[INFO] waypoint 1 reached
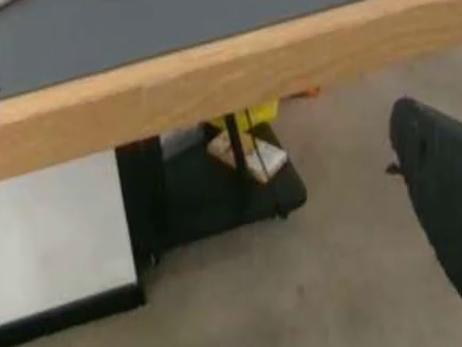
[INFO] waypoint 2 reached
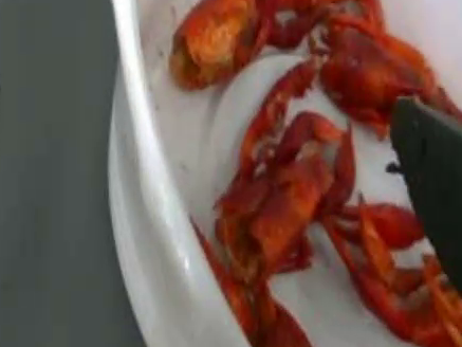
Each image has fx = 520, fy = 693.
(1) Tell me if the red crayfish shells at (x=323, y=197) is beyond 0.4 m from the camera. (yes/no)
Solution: no
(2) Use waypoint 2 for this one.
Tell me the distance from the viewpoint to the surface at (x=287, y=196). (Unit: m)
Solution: 0.196 m
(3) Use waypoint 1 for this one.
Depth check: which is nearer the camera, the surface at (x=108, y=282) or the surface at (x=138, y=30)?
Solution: the surface at (x=138, y=30)
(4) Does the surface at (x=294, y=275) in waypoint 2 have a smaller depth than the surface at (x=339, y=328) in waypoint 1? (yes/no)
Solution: yes
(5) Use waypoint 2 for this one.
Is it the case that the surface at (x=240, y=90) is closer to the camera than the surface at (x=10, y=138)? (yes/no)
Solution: no
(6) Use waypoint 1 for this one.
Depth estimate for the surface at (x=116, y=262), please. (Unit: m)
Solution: 1.179 m
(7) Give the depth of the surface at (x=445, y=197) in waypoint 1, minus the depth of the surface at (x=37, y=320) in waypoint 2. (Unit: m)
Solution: -0.066 m
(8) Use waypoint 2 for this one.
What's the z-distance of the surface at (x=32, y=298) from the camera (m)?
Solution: 0.181 m
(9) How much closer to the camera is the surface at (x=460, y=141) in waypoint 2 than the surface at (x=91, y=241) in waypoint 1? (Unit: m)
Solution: 1.033 m
